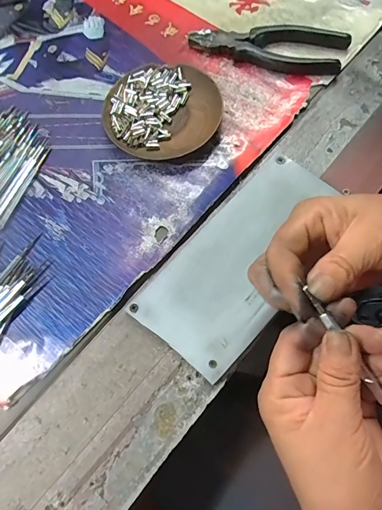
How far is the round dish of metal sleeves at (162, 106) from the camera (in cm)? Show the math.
Edge pixels: (102, 112), (222, 112)
Actual size across the line of sight ≈ 11.9 cm
Size in pixels = 222 − 102 = 120 px
Focal length ≈ 370 px
Depth = focal length × actual size / size in pixels = 370 × 11.9 / 120 = 36.7 cm
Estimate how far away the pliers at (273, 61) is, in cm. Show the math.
Edge pixels: (190, 32), (346, 50)
Actual size across the line of sight ≈ 16.6 cm
Size in pixels = √((346 − 190)² + (50 − 32)²) = 157 px
Depth = focal length × actual size / size in pixels = 370 × 16.6 / 157 = 39.1 cm
